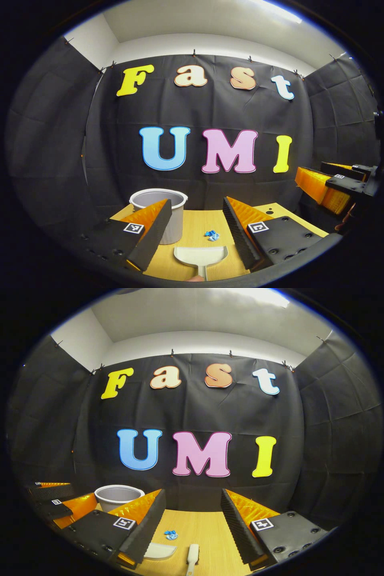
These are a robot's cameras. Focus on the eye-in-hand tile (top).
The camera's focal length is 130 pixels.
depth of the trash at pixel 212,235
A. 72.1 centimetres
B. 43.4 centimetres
B
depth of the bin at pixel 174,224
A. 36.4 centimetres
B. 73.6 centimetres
A
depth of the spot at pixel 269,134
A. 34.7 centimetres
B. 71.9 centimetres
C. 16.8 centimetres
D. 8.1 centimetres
B
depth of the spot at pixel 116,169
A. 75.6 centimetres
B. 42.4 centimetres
A
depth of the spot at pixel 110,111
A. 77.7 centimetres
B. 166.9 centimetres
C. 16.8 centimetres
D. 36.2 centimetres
A
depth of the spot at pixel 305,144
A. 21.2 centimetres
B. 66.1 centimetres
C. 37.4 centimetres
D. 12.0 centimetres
B
